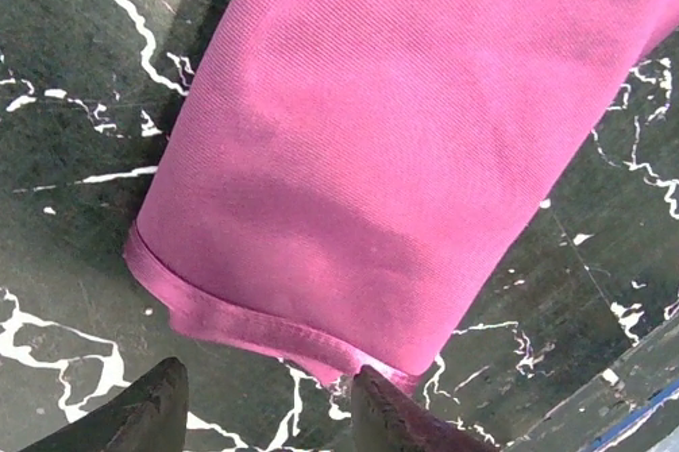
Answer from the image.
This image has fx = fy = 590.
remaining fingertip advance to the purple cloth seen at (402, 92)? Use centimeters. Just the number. 2.7
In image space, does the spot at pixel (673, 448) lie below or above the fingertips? below
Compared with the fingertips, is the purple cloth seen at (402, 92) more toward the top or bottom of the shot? top
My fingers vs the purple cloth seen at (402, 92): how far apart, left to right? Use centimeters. 2.8 to the right
